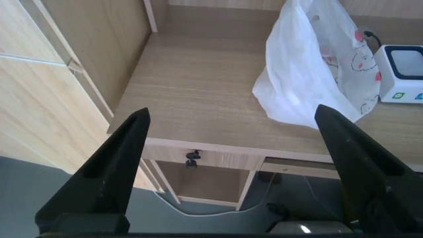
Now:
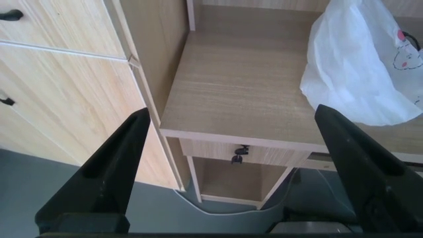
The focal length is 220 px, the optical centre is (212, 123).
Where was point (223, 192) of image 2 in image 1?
[200, 194]
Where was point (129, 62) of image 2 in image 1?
[68, 66]
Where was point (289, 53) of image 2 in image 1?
[250, 54]
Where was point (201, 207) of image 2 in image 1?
[180, 209]
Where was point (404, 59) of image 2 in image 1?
[361, 60]
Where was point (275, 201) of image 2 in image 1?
[255, 202]
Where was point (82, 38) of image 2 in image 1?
[15, 43]
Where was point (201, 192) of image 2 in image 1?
[178, 194]
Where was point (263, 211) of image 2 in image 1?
[243, 212]
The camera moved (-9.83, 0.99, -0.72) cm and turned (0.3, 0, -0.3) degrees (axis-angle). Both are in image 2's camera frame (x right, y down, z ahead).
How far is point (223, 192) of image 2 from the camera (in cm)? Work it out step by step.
In image 1: (200, 194)
Lens distortion: small
Without the rotation = (200, 194) rotated by (-0.3, 0, 0.3) degrees = (200, 195)
Parallax in x = 200 - 223 = -23 px
Pixels from centre = 200 - 212 = -12 px
Depth = (focal length * move right - pixels from centre * move ahead) / parallax = (220 * (-9.83) - (-12) * (-0.72)) / (-23) = (-2162.6 - 8.64) / (-23) = -2171.24 / (-23) = 94.4 cm
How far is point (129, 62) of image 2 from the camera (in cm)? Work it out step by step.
In image 1: (68, 66)
Lens distortion: small
Without the rotation = (68, 66) rotated by (-0.3, 0, 0.3) degrees = (68, 66)
Parallax in x = 68 - 129 = -61 px
Pixels from centre = 68 - 212 = -144 px
Depth = (focal length * move right - pixels from centre * move ahead) / parallax = (220 * (-9.83) - (-144) * (-0.72)) / (-61) = (-2162.6 - 103.68) / (-61) = -2266.28 / (-61) = 37.2 cm
